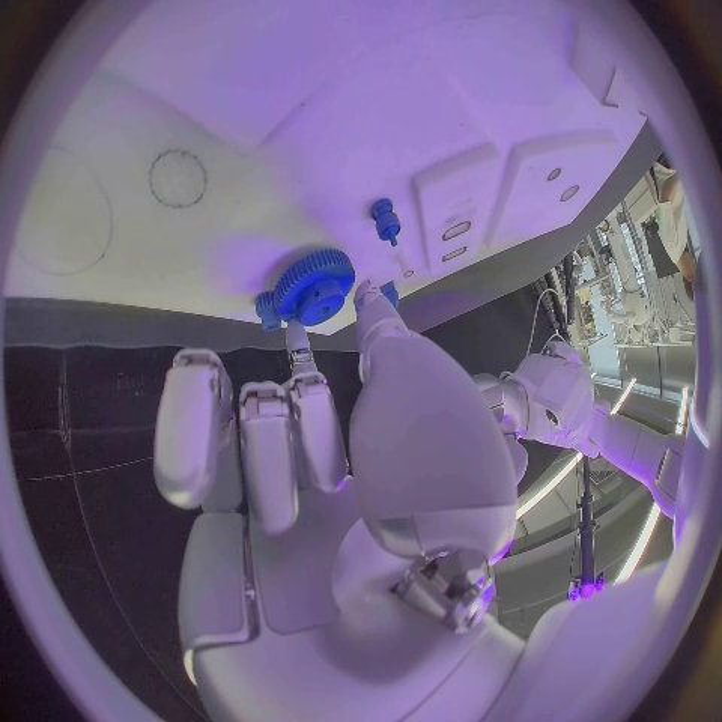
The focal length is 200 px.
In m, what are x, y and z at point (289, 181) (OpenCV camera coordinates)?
(-0.029, -0.065, 0.076)

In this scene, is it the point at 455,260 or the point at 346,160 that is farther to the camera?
the point at 455,260

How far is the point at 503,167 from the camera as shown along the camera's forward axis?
86mm

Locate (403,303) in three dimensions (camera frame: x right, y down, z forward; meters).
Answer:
(0.076, -0.069, 0.296)

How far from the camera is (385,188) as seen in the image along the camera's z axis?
0.319ft

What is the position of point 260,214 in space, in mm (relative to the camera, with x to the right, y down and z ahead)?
(-47, -59, 87)

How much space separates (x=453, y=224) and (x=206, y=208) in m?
0.159

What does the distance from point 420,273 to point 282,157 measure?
185 millimetres

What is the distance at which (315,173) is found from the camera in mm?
77

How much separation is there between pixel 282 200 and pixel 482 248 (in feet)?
0.675

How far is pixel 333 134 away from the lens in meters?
0.061

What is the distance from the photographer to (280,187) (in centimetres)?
7.7

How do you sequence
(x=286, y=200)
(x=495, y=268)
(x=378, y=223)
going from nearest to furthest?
(x=286, y=200), (x=378, y=223), (x=495, y=268)

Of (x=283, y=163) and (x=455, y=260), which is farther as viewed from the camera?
(x=455, y=260)

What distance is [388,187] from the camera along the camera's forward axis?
0.097 meters

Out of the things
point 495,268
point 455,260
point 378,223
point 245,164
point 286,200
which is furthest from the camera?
point 495,268

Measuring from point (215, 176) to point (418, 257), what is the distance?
0.566 feet

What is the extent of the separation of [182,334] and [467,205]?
0.256 m

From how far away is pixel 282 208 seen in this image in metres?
0.089

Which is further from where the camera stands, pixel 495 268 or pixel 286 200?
pixel 495 268

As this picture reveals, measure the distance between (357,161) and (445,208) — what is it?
69 mm

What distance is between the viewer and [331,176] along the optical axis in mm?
82

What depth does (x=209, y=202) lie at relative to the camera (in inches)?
2.62
